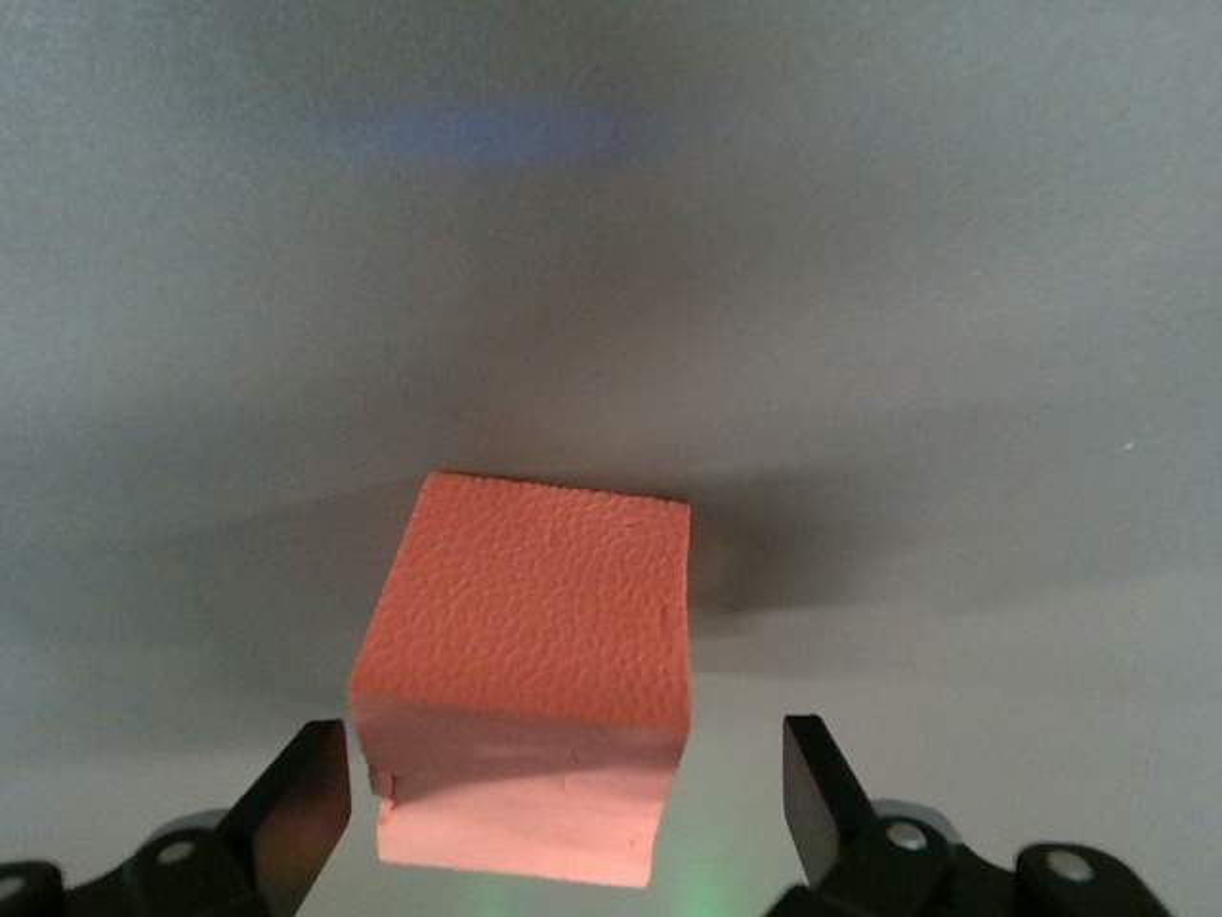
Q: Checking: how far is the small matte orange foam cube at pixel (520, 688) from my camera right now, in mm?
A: Close to 129 mm.
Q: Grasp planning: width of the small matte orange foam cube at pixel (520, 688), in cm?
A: About 5.9 cm across.
